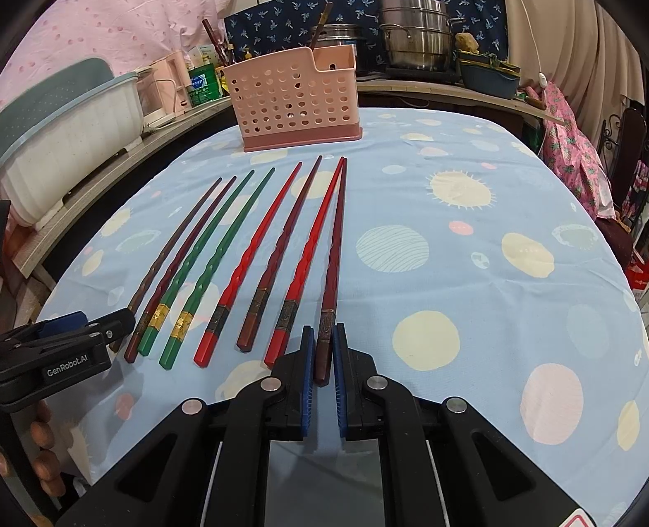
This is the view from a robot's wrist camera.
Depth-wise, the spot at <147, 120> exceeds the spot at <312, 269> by 364 mm.
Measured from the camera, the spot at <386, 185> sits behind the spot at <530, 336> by 122 mm.
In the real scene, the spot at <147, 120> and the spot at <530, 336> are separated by 887 mm, point to point.
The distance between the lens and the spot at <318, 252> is 174 mm.
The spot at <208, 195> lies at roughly 270 mm from the camera.
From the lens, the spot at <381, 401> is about 66 mm away.
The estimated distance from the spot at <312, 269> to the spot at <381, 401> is 107 mm.
